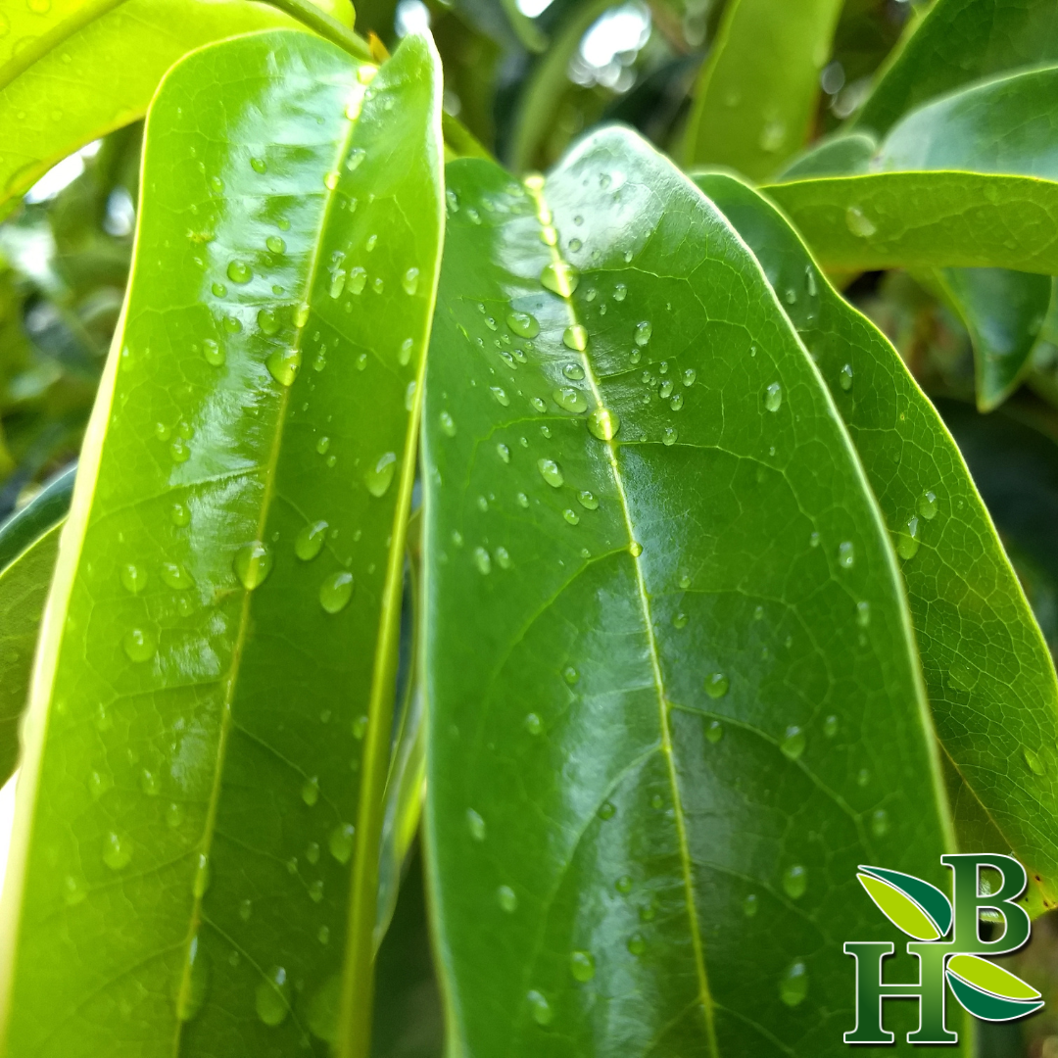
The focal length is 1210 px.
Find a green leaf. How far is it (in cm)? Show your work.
Position in the image: (999, 324)
Edge pixels: (993, 267), (1002, 402)
Size in the image = sqrt((1002 - 993)^2 + (402 - 267)^2) = 135 px
Physical size: about 3.5 cm
Distance = focal length * physical size / size in the image = 1210 * 3.5 / 135 = 31.4 cm
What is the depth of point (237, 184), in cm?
21.7
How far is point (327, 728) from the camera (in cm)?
19.0
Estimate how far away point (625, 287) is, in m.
0.223
